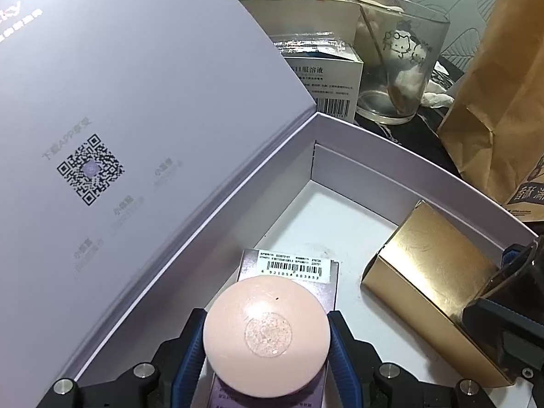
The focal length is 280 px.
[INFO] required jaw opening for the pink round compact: 48 millimetres
